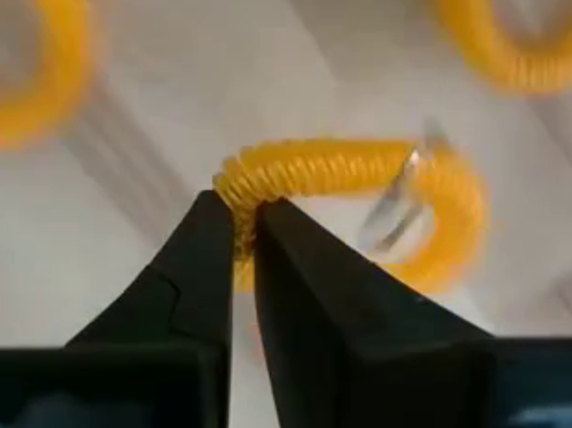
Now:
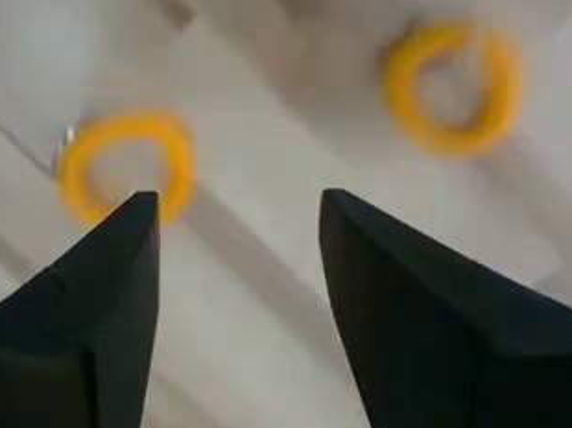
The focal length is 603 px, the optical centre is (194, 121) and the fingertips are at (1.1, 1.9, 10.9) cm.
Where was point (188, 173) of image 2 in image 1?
[79, 52]
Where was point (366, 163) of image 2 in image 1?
[374, 75]
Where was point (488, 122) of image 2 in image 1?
out of view
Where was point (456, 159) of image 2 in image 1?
[510, 90]
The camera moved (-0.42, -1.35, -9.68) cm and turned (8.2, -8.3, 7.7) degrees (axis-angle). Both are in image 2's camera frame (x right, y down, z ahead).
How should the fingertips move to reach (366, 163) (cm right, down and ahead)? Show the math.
Match in image 1: (374, 75)
Lens distortion: small
With the camera's turn undone = (374, 75) rotated by (-8.2, 8.3, -7.7) degrees = (471, 130)
Parallax in x = 471 - 366 = 105 px
Pixels from centre = 471 - 194 = 277 px
Depth = (focal length * move right - pixels from centre * move ahead) / parallax = (603 * (-0.42) - 277 * (-9.68)) / 105 = (-253.26 - (-2681.36)) / 105 = 2428.1 / 105 = 23.1 cm
Right of the camera = (x - centre x) * depth / focal length = (366 - 194) * 23.1 / 603 = 6.6 cm
Down from the camera = (y - centre y) * depth / focal length = (163 - 121) * 23.1 / 603 = 1.6 cm
Offset = (right, down, depth) - fingertips = (6.6, 1.6, 23.1) - (1.1, 1.9, 10.9) = (5.5, -0.3, 12.2) cm
Between the fingers? no
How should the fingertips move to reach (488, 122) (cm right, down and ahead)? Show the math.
Match in image 1: out of view, so can't triangulate
Estimated depth: about 22.5 cm
Right of the camera = (x - centre x) * depth / focal length = (488 - 194) * 22.5 / 603 = 11.0 cm
Down from the camera = (y - centre y) * depth / focal length = (122 - 121) * 22.5 / 603 = 0.0 cm
Offset = (right, down, depth) - fingertips = (11.0, 0.0, 22.5) - (1.1, 1.9, 10.9) = (9.9, -1.9, 11.6) cm
Between the fingers? no
